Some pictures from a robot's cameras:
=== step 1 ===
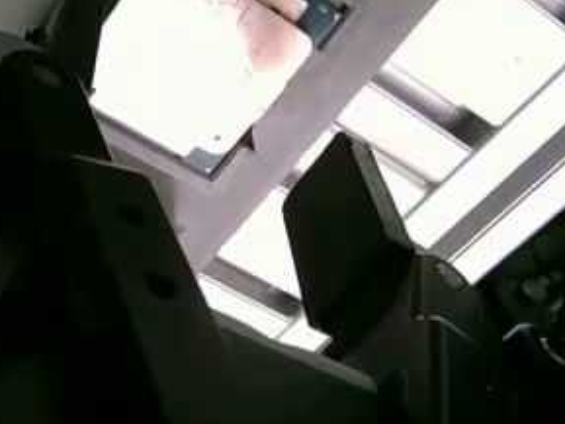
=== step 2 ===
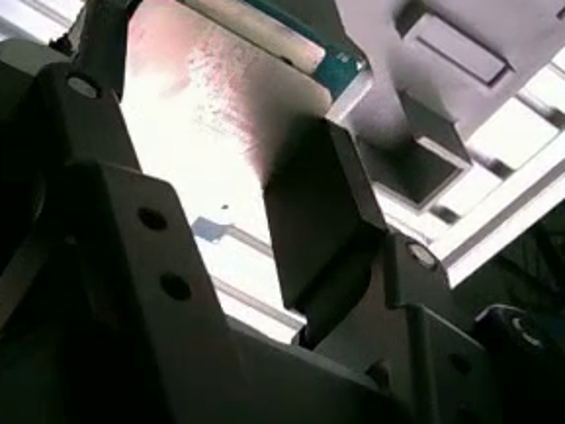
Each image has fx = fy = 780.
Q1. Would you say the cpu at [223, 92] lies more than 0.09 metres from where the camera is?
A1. Yes.

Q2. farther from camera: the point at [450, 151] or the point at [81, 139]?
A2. point at [450, 151]

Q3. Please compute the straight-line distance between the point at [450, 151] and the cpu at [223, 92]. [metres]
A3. 0.248

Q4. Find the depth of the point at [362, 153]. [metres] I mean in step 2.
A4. 0.408

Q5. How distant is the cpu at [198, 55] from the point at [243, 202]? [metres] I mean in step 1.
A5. 0.058

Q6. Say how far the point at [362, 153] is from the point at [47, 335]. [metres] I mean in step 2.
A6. 0.339

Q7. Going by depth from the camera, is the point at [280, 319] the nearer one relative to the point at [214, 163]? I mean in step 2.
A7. No.

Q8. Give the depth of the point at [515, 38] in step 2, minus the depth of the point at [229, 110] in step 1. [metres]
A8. 0.202

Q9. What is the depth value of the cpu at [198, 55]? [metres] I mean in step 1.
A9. 0.173

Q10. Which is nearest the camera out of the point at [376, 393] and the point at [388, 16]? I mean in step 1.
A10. point at [376, 393]

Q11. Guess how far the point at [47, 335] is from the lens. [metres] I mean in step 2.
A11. 0.078

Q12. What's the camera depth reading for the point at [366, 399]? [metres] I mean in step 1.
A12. 0.096

